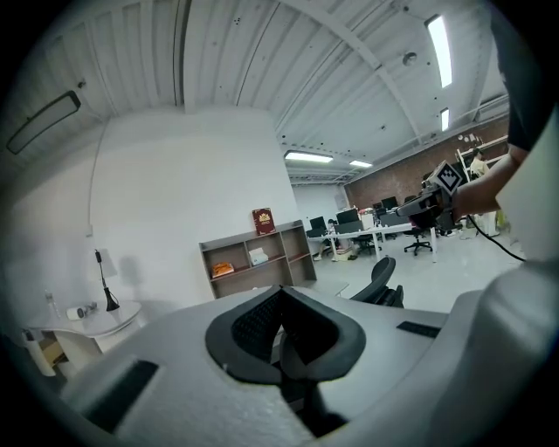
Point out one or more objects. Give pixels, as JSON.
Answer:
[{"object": "chair", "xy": [383, 281]}]

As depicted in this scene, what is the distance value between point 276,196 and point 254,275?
78.1 cm

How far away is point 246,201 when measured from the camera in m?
1.17

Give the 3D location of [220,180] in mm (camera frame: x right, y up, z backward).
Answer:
(-531, 373, -1093)

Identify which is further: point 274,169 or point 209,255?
point 274,169

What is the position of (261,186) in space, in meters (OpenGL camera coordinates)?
(-0.181, 0.351, -1.268)

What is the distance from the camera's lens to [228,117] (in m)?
1.23

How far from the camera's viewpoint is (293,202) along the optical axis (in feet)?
4.60

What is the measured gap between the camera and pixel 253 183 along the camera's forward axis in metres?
1.23

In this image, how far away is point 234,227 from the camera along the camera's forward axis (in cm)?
108.6

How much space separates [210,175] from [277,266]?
1.03 metres

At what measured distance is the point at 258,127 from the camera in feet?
4.55

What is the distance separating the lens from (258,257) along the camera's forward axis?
1043mm

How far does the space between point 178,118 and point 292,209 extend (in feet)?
5.20

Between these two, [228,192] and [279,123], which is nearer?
[228,192]

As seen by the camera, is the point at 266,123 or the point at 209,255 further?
the point at 266,123

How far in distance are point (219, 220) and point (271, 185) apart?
0.61 meters

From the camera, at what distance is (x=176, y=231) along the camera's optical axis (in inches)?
34.38
